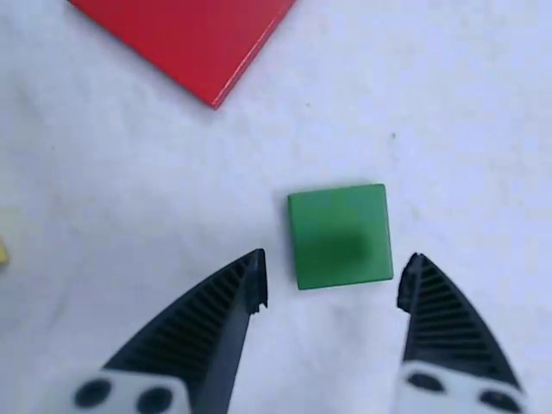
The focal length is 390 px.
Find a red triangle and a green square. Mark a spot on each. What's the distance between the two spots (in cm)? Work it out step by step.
Red triangle: at (185, 35), depth: about 13.5 cm
Green square: at (338, 235), depth: about 13.9 cm
Difference in the image plane: about 8.8 cm
Depth difference = 13.9 - 13.5 = 0.4 cm
Straight-line distance = sqrt(difference in the image plane^2 + depth difference^2) = sqrt(8.8^2 + 0.4^2) = 8.8 cm
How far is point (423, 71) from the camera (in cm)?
14.1
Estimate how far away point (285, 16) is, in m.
0.139
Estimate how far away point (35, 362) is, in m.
0.155
